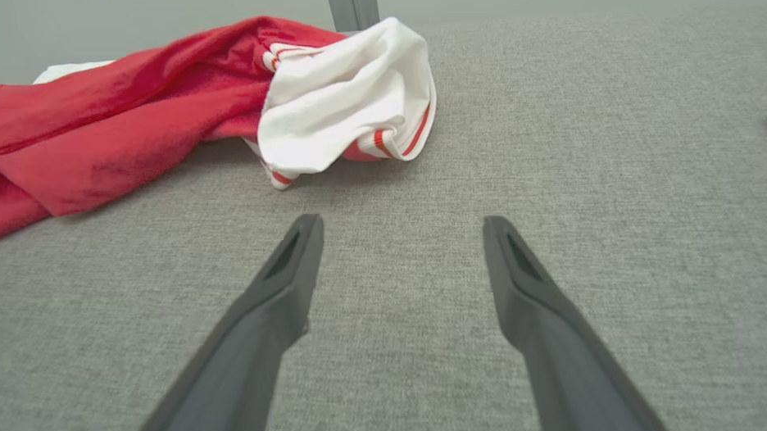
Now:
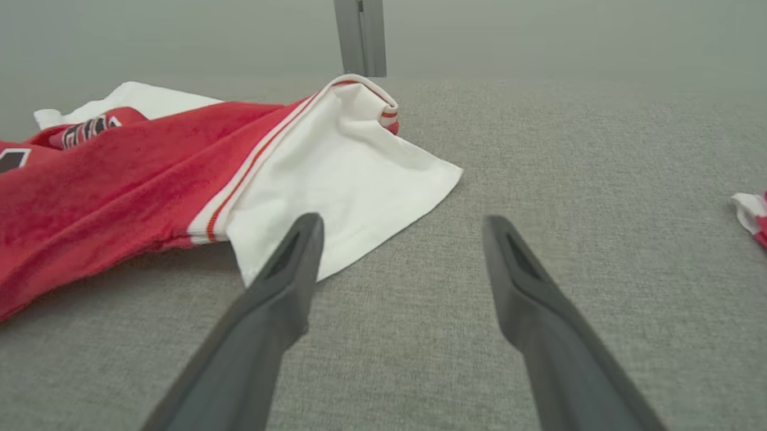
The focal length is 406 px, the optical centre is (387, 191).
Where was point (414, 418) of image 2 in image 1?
[423, 378]
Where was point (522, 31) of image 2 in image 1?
out of view
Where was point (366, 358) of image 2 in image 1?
[366, 316]
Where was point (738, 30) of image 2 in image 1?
out of view
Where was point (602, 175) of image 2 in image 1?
[622, 101]
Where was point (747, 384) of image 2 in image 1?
out of view
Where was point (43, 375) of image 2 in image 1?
[20, 361]
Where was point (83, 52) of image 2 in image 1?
[69, 41]
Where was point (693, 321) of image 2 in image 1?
[741, 248]
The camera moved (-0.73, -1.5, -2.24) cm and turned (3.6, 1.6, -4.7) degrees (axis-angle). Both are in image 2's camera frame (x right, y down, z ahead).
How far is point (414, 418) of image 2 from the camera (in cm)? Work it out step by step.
Match in image 1: (423, 378)
Lens distortion: small
Without the rotation = (423, 378) rotated by (-3.6, -1.6, 4.7) degrees = (396, 411)
Parallax in x = 396 - 414 = -18 px
Pixels from centre = 396 - 387 = 9 px
Depth = (focal length · move right - pixels from centre · move ahead) / parallax = (406 · (-0.73) - 9 · (-2.24)) / (-18) = (-296.38 - (-20.16)) / (-18) = -276.22 / (-18) = 15.3 cm
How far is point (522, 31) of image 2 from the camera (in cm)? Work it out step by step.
Match in image 1: out of view, so can't triangulate
Depth by eye ≈ 60.4 cm
